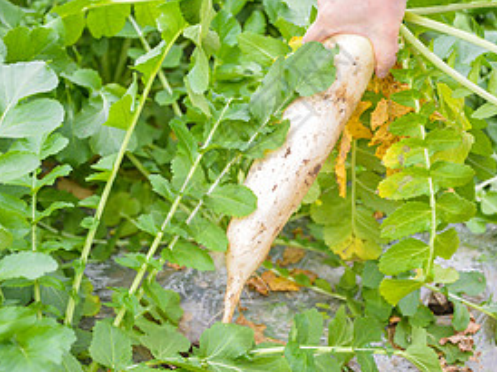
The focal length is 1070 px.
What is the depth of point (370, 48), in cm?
105.8
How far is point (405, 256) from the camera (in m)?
1.003
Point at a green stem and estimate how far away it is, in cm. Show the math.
Pixel: (109, 186)
Edges: (66, 323), (178, 33)
Apparent span = sqrt((178 - 66)^2 + (323 - 33)^2) = 311 px
Physical span: about 29.8 cm
Distance from the camera = focal length * physical span / apparent span = 1070 * 29.8 / 311 = 102.5 cm
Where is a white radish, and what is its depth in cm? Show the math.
Pixel: (296, 166)
Edges: (224, 322), (365, 39)
Apparent span = sqrt((365 - 224)^2 + (322 - 39)^2) = 316 px
Physical span: about 31.4 cm
Distance from the camera = focal length * physical span / apparent span = 1070 * 31.4 / 316 = 106.3 cm
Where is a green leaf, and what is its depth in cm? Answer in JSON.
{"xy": [28, 354], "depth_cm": 82.9}
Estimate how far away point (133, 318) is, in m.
1.004
